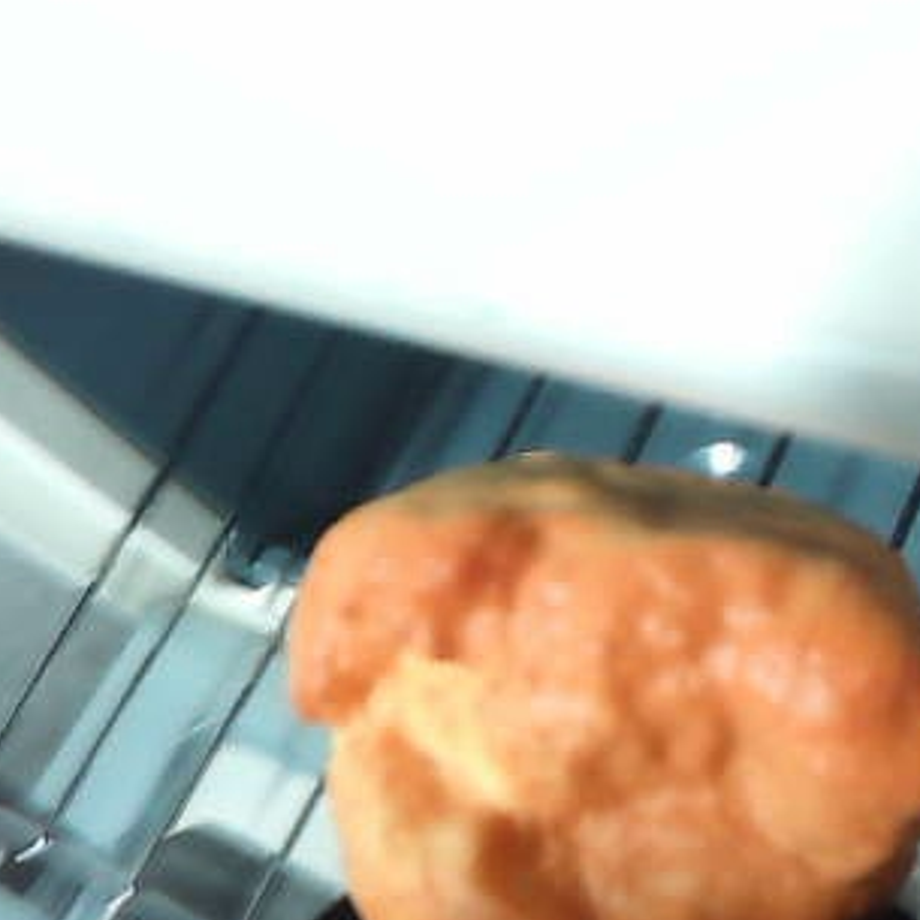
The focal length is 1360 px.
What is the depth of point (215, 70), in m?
0.087
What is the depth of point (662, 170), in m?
0.070
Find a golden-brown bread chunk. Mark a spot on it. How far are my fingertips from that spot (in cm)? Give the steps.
Where the fingertips would meet: pixel (614, 904), depth ≈ 12.3 cm
Golden-brown bread chunk: pixel (634, 701), depth ≈ 8.9 cm
Forward = object depth − fingertip depth = 8.9 − 12.3 = -3.4 cm
Right of the fingertips ≈ 0.1 cm
Down from the fingertips ≈ -2.1 cm
Distance = √(forward² + right² + down²) = √((-3.4)² + 0.1² + (-2.1)²) = 4.0 cm
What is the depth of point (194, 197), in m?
0.083
